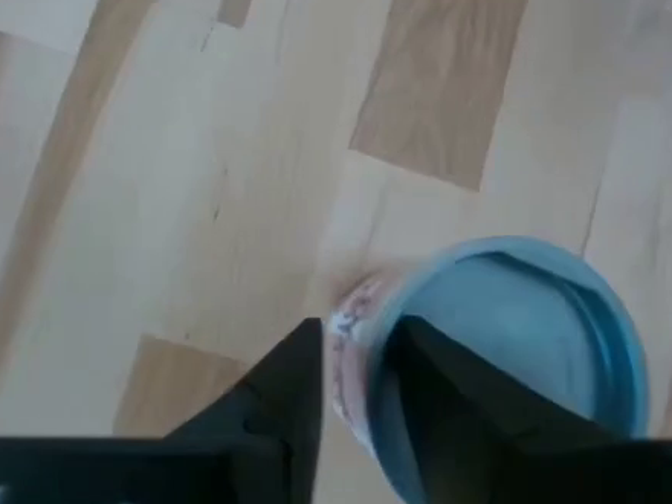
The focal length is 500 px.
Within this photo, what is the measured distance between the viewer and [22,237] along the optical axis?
5.27 inches

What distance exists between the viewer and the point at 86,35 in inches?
5.52

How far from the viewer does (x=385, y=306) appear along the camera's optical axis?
10.2cm

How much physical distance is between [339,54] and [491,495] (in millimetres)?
132

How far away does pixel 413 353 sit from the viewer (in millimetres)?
91

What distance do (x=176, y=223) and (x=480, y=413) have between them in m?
0.106

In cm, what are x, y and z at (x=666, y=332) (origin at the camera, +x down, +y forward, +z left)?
(2.8, 17.5, -11.4)

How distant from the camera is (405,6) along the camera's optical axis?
0.528ft

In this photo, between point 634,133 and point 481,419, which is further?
point 634,133

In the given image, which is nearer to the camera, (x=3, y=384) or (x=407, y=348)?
(x=407, y=348)

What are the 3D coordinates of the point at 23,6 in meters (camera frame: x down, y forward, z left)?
(-0.070, 0.137, 0.089)

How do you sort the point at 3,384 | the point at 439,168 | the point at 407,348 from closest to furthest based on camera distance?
the point at 407,348 → the point at 3,384 → the point at 439,168

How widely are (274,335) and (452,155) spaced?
81 mm

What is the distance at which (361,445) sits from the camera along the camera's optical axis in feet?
0.495

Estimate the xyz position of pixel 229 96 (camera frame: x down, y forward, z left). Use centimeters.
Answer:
(-4.7, 14.8, 3.2)

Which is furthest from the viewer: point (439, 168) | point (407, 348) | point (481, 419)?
point (439, 168)

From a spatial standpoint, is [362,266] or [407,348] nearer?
[407,348]

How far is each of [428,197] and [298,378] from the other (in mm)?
100

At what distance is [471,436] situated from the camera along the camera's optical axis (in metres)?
0.068

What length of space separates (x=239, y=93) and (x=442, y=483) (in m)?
0.119

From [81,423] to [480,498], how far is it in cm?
11.5

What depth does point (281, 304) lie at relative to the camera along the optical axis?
14.8cm

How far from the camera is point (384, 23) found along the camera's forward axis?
159 millimetres
